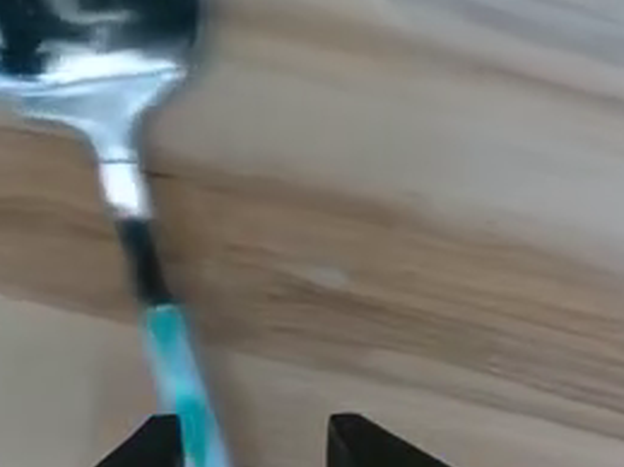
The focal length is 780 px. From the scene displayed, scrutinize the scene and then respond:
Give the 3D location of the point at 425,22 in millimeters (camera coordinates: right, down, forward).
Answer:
(15, -30, 120)

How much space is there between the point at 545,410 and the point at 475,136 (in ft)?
0.157

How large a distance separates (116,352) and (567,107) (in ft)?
0.261

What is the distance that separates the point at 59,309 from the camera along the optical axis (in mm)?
126

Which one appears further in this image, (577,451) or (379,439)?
(577,451)

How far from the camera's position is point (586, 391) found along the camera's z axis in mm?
135

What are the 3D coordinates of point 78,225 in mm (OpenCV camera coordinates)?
(-38, -2, 122)

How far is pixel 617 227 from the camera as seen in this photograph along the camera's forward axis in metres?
0.129

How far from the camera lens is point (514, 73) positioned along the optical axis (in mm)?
122

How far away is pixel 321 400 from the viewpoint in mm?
133

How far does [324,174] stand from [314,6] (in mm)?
24

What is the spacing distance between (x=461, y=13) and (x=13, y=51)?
6.5 centimetres

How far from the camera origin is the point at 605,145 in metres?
0.126

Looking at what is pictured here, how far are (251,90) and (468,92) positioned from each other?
0.104 feet

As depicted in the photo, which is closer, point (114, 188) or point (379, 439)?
point (379, 439)

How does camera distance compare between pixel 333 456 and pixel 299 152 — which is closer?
pixel 333 456

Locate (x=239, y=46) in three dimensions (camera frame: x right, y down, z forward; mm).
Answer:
(-11, -27, 118)

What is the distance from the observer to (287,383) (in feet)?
0.432

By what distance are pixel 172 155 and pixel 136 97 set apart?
0.010m

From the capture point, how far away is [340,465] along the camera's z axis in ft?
0.315

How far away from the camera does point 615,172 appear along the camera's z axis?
0.127 m
